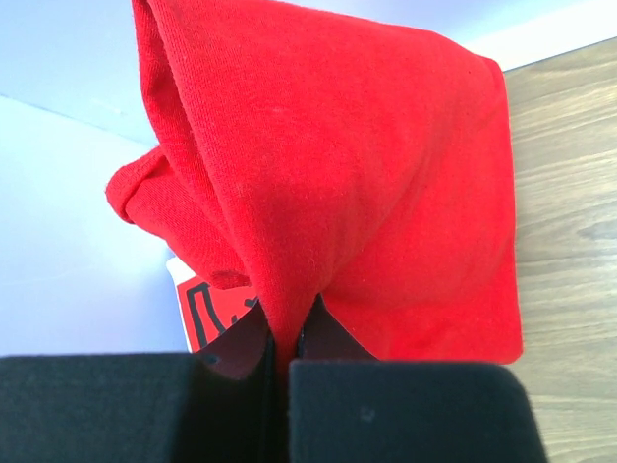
(1) Compute the norm of the vector from point (x=275, y=445) to point (x=9, y=237).
A. 0.20 m B. 0.33 m
Solution: B.
(2) Compute the norm of the vector from point (x=186, y=383) to point (x=105, y=148).
A. 1.33 m B. 0.43 m C. 0.62 m D. 0.91 m
Solution: B.
(3) Compute the norm of the vector from point (x=578, y=234) to point (x=271, y=242).
A. 0.29 m B. 0.57 m
Solution: A.
